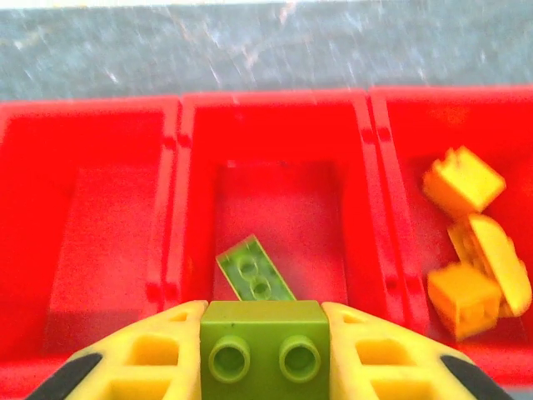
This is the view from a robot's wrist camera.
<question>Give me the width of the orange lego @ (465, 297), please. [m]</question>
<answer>0.041 m</answer>
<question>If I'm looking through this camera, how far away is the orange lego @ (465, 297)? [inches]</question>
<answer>8.1 in</answer>
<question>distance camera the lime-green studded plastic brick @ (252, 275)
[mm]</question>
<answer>218 mm</answer>
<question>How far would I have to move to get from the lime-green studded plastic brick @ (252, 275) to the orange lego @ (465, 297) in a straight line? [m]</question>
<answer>0.137 m</answer>
